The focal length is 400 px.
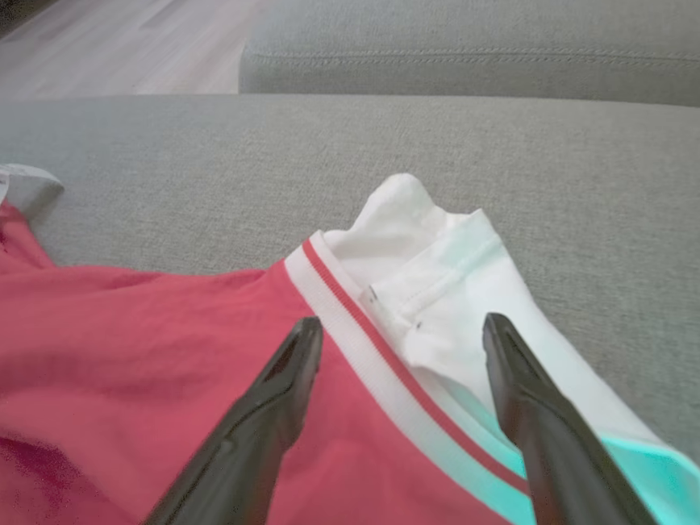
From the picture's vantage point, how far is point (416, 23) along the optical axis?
0.390 m

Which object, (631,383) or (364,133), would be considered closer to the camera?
(631,383)

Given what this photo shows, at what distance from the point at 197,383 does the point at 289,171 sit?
131mm

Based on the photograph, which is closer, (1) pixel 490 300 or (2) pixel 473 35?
(1) pixel 490 300

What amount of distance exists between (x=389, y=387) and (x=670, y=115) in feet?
0.773

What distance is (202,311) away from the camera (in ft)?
0.477

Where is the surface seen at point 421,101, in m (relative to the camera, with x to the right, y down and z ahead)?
(0.047, -0.105, 0.266)

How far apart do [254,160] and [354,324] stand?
147 millimetres

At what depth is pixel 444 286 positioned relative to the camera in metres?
0.138

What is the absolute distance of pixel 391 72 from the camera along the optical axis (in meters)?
0.394

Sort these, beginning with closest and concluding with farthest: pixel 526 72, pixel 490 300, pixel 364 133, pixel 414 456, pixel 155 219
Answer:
pixel 414 456, pixel 490 300, pixel 155 219, pixel 364 133, pixel 526 72

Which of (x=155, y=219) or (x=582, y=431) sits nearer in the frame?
(x=582, y=431)

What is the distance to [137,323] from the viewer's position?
140 mm

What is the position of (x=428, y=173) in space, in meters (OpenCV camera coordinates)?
(0.040, -0.045, 0.202)

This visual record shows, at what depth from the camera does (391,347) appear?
0.388ft

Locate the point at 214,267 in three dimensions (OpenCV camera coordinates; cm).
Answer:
(-5.9, 0.3, 18.5)

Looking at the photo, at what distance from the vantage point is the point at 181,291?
0.154 meters

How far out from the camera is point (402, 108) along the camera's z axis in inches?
10.26

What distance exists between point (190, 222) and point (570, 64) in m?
0.336

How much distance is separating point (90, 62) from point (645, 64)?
167.8 cm

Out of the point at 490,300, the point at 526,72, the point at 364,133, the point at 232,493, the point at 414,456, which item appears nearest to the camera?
the point at 232,493

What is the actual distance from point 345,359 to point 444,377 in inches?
1.25

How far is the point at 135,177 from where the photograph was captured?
0.250 meters
